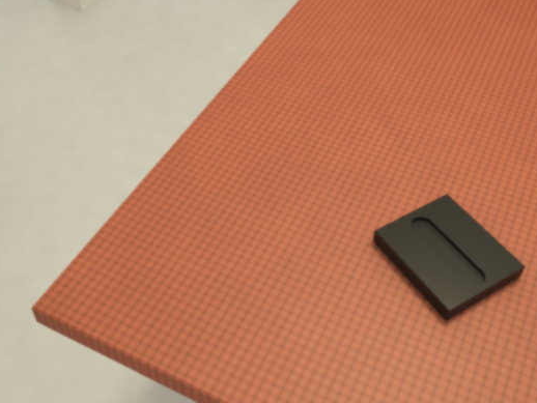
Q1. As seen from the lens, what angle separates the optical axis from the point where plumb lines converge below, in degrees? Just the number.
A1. 42

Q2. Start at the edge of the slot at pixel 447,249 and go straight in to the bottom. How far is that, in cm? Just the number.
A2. 0.6

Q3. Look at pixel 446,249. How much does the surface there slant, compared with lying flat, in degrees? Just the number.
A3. 1

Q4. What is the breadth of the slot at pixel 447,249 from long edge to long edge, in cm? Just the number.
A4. 2.6

